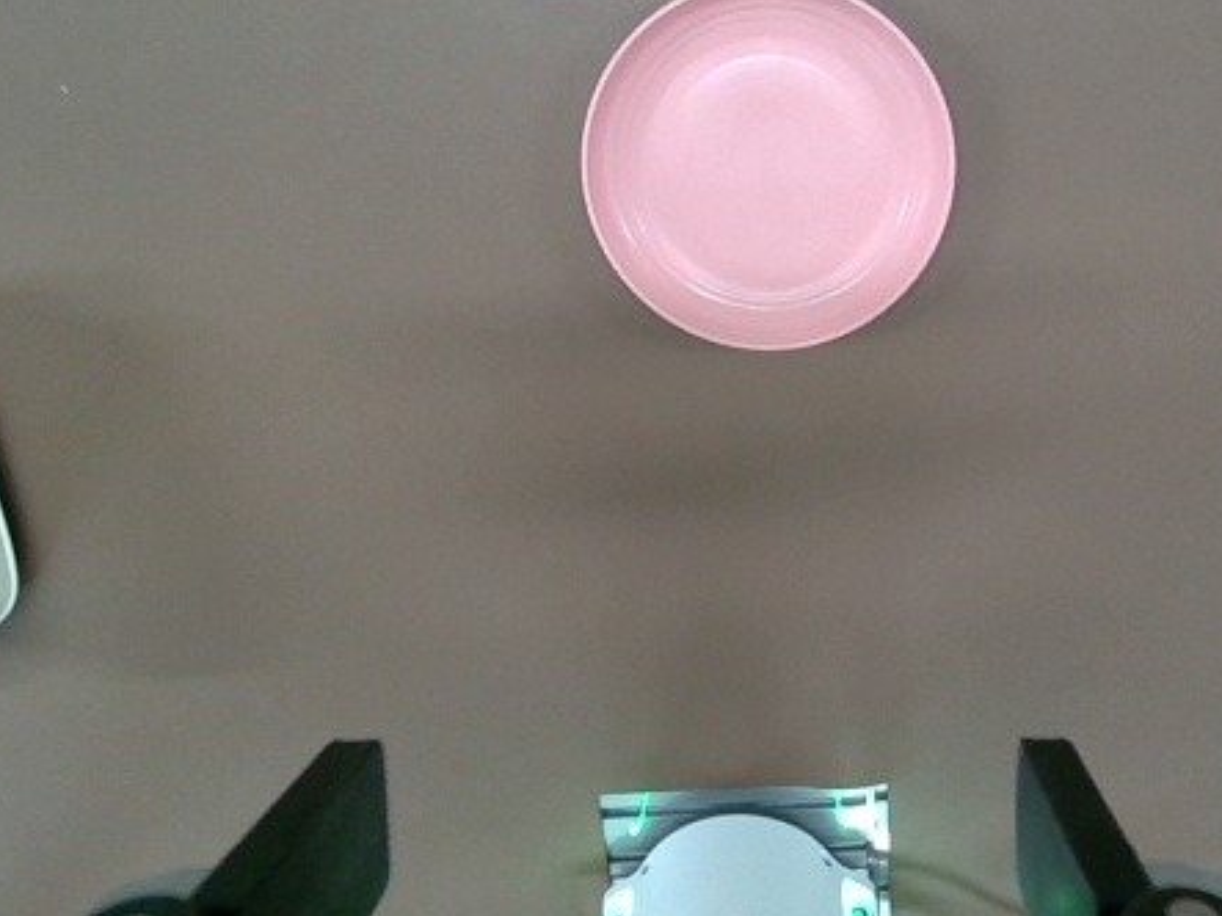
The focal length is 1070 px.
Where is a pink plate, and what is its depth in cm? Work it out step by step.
Location: (768, 153)
Endpoints: (583, 162), (953, 162)
Apparent span = 953 − 583 = 370 px
Physical span ≈ 19.7 cm
Depth = focal length × physical span ÷ apparent span = 1070 × 19.7 ÷ 370 = 57.0 cm
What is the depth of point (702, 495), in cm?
64.9
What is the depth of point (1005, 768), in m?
0.710
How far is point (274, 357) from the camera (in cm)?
62.0
